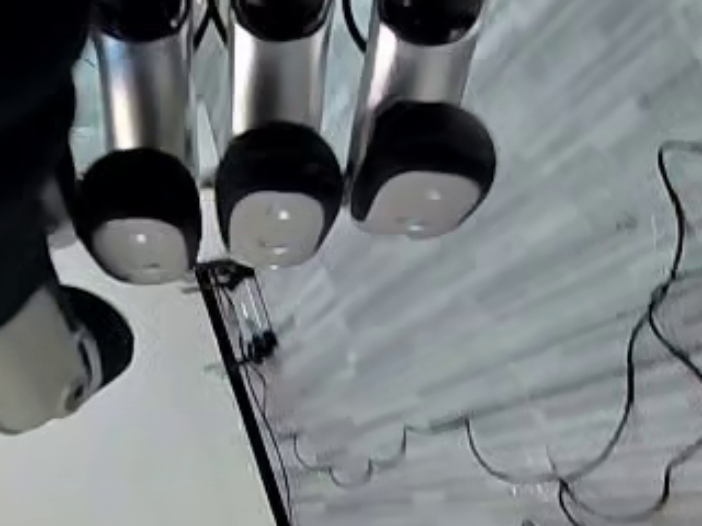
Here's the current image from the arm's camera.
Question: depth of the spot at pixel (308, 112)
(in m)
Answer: 0.136m

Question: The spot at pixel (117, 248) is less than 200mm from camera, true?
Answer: yes

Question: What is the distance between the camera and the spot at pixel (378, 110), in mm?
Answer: 123mm

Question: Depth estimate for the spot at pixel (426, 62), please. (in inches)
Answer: 4.6in

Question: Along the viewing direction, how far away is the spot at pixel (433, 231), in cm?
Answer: 13.1cm

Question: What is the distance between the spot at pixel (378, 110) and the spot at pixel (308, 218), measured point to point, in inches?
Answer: 0.9in

